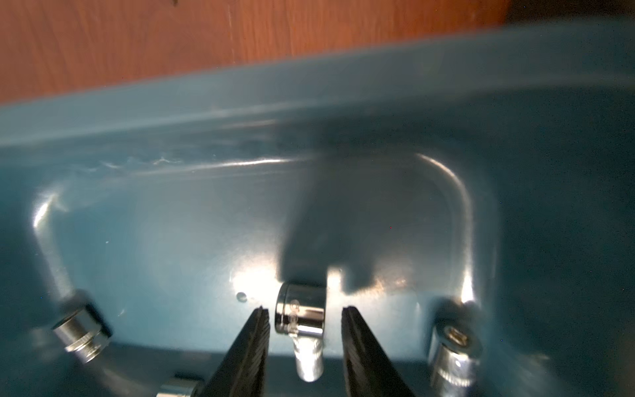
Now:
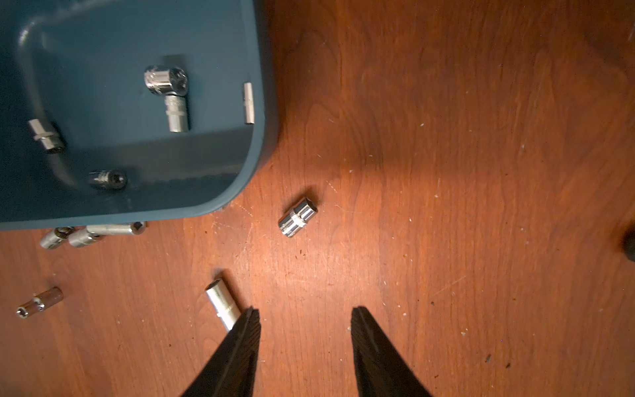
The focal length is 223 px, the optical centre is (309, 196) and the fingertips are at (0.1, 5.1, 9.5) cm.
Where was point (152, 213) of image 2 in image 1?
out of view
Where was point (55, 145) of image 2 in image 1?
[96, 348]
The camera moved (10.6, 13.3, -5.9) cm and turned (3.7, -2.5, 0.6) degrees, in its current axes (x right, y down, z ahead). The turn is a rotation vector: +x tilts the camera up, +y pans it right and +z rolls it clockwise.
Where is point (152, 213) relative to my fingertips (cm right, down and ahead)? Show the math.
In image 1: out of view, so can't triangulate
Estimated depth ~ 12.1 cm
Right of the camera = (x - centre x) * depth / focal length = (152 - 309) * 12.1 / 223 = -8.5 cm
Down from the camera = (y - centre y) * depth / focal length = (213 - 196) * 12.1 / 223 = 0.9 cm
Offset = (right, down, depth) - fingertips = (-8.5, 0.9, 12.1) - (0.1, 5.1, 9.5) = (-8.6, -4.2, 2.6) cm
Would closing now pinch that exact spot? no
